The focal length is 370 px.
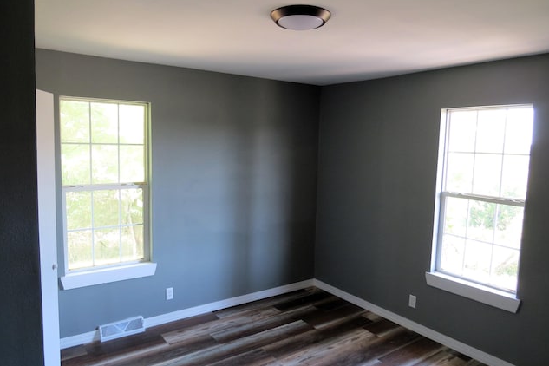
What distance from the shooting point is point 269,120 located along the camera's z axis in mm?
4097

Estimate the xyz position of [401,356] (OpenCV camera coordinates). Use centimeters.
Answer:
(106, 146, 314)

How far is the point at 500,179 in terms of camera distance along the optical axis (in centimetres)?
299

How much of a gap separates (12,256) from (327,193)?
370cm

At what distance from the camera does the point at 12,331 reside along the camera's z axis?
1.03 m

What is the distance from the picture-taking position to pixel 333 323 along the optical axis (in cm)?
372

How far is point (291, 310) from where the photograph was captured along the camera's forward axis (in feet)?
13.0

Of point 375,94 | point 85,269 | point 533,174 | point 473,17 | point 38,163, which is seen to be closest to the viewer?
point 473,17

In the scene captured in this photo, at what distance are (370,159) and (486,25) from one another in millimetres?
2026

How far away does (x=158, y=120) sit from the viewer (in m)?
3.38

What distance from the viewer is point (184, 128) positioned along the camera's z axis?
139 inches

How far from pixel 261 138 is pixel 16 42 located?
10.2 ft

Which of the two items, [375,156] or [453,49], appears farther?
[375,156]

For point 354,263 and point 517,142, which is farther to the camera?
point 354,263

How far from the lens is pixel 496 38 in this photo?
2.25m

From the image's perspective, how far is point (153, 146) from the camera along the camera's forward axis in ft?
11.0

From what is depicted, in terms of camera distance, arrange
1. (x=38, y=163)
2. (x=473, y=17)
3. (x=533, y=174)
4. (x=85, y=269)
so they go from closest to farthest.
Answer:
1. (x=473, y=17)
2. (x=38, y=163)
3. (x=533, y=174)
4. (x=85, y=269)

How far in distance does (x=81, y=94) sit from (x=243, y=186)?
1.73m

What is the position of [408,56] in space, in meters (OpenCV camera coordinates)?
(1.00, -0.94, 2.80)

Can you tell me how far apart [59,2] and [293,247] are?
11.1 feet

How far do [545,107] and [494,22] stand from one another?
1.10 meters

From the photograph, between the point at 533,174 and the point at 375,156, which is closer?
the point at 533,174

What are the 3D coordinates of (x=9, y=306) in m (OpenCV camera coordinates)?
(-0.72, 0.34, 1.02)
